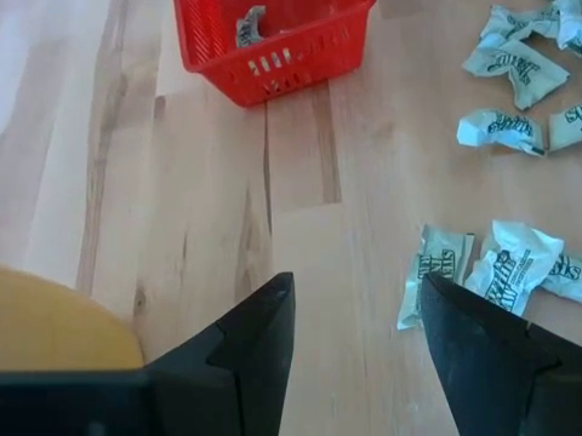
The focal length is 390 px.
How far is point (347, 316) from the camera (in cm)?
20.6
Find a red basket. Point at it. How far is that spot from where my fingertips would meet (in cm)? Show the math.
Where the fingertips would meet: pixel (360, 291), depth ≈ 11.0 cm
Red basket: pixel (313, 29), depth ≈ 21.5 cm
Ahead = object depth − fingertip depth = 21.5 − 11.0 = 10.5 cm
Right of the fingertips ≈ -1.6 cm
Down from the fingertips ≈ -12.5 cm
Total distance = √(ahead² + right² + down²) = √(10.5² + (-1.6)² + (-12.5)²) = 16.4 cm
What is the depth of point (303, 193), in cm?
23.8
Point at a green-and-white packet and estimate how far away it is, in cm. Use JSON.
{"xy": [488, 126], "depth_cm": 20.1}
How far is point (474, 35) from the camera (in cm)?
25.4
